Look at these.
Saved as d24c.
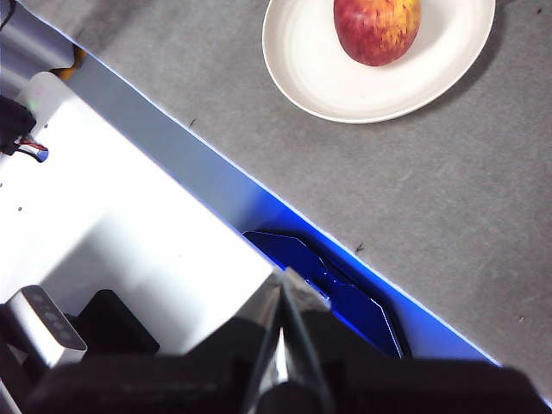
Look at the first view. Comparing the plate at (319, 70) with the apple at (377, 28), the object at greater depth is the plate.
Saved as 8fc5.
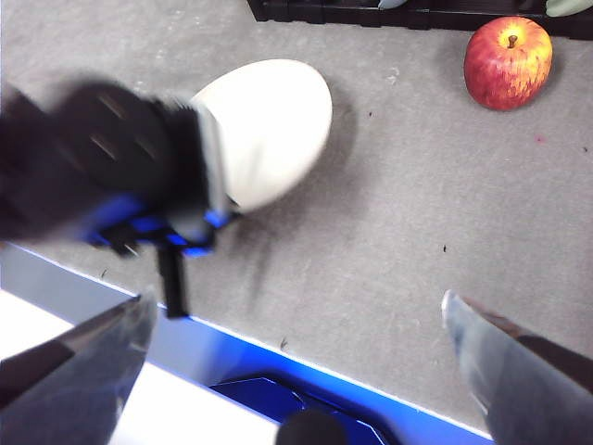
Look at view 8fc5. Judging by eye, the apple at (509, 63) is 34.3 cm from the camera.
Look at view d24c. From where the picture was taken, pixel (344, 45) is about 33.3 cm away.
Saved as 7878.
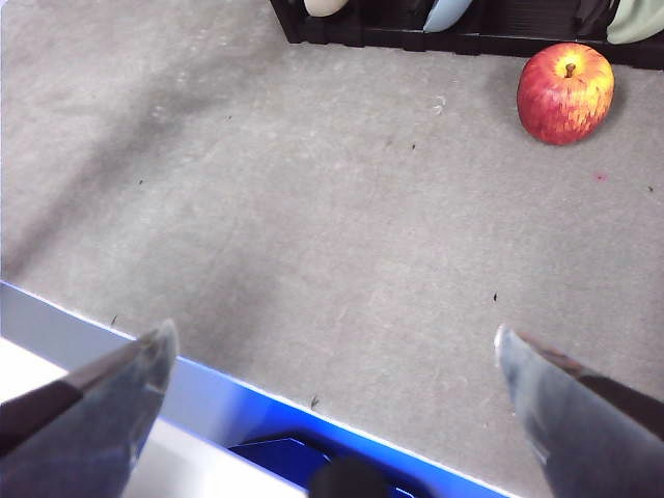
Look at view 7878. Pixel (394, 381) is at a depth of 35.4 cm.
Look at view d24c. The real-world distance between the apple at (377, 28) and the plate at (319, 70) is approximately 8.2 cm.
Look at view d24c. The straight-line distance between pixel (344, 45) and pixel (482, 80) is 11.9 cm.
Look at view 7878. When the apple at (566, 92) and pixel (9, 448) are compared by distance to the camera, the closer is pixel (9, 448).
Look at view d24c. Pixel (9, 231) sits 45.2 cm from the camera.
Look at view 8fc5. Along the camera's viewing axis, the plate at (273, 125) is 46.2 cm out.
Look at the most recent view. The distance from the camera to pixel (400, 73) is 48.2 cm.
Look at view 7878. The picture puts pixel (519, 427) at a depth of 31.8 cm.
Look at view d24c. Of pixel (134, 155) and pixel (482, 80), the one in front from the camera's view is pixel (482, 80).
